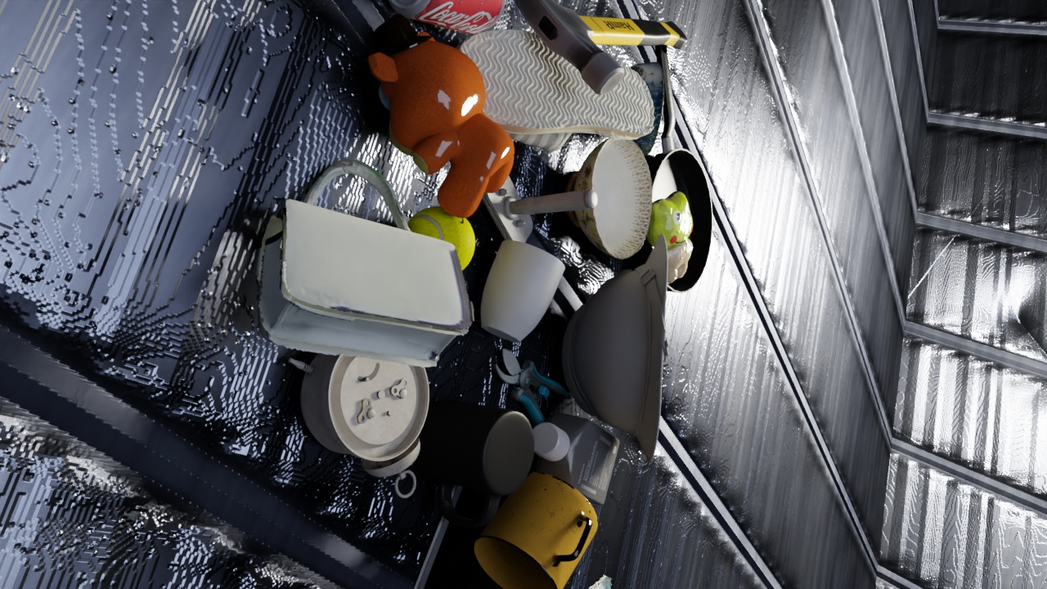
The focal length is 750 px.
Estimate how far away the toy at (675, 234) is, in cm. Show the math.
Opposite edges: (673, 192), (671, 283)
Actual span ≈ 12.0 cm
Span in pixels = √((673 − 671)² + (283 − 192)²) = 91 px
Distance from the camera = focal length × actual span / span in pixels = 750 × 12.0 / 91 = 98.9 cm
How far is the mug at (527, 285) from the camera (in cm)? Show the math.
Opposite edges: (537, 247), (498, 336)
Actual span ≈ 10.3 cm
Span in pixels = √((537 − 498)² + (336 − 247)²) = 97 px
Distance from the camera = focal length × actual span / span in pixels = 750 × 10.3 / 97 = 79.6 cm
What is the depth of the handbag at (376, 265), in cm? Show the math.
Opposite edges: (256, 307), (472, 308)
Actual span ≈ 17.2 cm
Span in pixels = √((472 − 256)² + (308 − 307)²) = 216 px
Distance from the camera = focal length × actual span / span in pixels = 750 × 17.2 / 216 = 59.7 cm
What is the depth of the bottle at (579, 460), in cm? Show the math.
Opposite edges: (589, 419), (571, 486)
Actual span ≈ 8.0 cm
Span in pixels = √((589 − 571)² + (486 − 419)²) = 69 px
Distance from the camera = focal length × actual span / span in pixels = 750 × 8.0 / 69 = 87.0 cm
